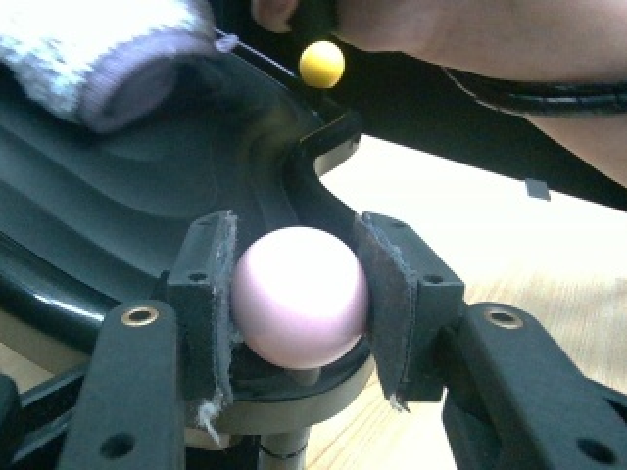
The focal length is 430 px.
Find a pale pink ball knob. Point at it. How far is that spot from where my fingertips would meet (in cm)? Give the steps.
Where the fingertips would meet: pixel (293, 263), depth: about 11.4 cm
Pale pink ball knob: pixel (298, 288), depth: about 8.4 cm
Forward = object depth - fingertip depth = 8.4 - 11.4 = -3.0 cm
Right of the fingertips: about -0.1 cm
Down from the fingertips: about 0.3 cm
Total distance = sqrt(forward^2 + right^2 + down^2) = sqrt((-3.0)^2 + (-0.1)^2 + 0.3^2) = 3.0 cm
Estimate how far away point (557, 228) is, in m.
0.39
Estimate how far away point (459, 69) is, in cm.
18.6
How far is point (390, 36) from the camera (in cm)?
17.5
